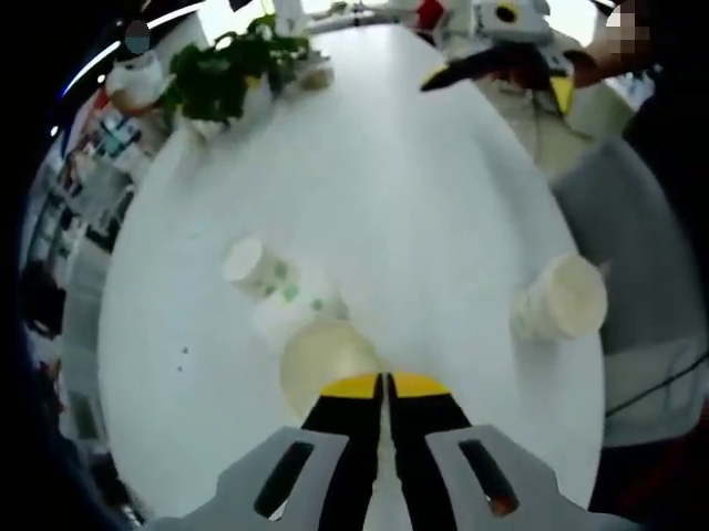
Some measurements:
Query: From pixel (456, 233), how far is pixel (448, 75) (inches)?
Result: 7.7 inches
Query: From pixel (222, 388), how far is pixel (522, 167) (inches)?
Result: 21.9 inches
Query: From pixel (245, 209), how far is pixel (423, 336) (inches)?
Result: 13.0 inches
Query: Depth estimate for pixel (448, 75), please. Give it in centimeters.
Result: 18.7 centimeters
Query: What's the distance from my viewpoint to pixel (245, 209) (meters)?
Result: 0.332 meters
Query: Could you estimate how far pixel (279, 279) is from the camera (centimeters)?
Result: 22.3 centimeters
